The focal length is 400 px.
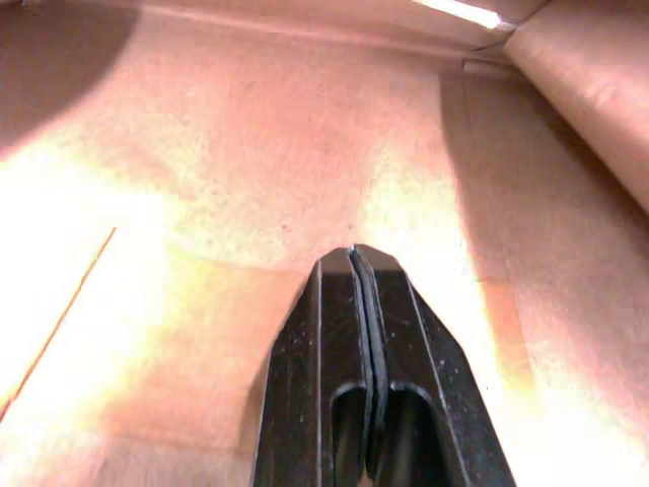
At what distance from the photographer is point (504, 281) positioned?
0.11 metres

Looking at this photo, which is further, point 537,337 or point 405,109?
point 405,109

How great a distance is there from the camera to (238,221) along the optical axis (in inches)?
4.41

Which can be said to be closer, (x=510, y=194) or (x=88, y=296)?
(x=88, y=296)

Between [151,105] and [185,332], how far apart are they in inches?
3.33

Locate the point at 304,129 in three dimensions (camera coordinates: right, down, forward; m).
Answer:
(-0.005, -0.038, 0.135)

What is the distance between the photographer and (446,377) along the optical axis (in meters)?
0.06

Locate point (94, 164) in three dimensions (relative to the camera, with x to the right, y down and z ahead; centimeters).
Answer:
(-6.7, -2.3, 11.9)

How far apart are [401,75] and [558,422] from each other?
4.99 inches

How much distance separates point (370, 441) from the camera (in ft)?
0.21

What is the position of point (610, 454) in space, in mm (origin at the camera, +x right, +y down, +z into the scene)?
(61, 44, 83)

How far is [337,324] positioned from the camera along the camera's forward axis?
6.6 centimetres

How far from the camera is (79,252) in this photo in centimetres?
10.1

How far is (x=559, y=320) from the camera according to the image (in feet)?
0.33

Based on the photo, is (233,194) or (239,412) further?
(233,194)

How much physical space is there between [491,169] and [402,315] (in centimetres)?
8.6

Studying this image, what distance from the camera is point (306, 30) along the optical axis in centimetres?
16.2

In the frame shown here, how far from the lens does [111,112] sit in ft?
0.43

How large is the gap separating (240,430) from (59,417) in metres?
0.04

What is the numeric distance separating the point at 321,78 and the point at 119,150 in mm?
75
